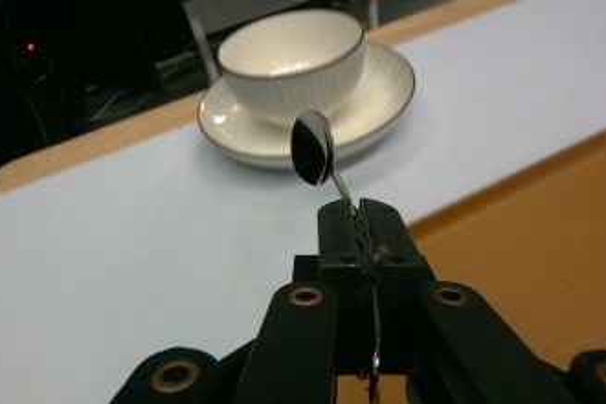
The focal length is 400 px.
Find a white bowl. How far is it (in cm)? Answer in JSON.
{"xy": [292, 57], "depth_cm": 34.7}
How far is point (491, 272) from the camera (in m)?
0.22
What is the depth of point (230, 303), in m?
0.24
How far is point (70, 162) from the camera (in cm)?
40.8
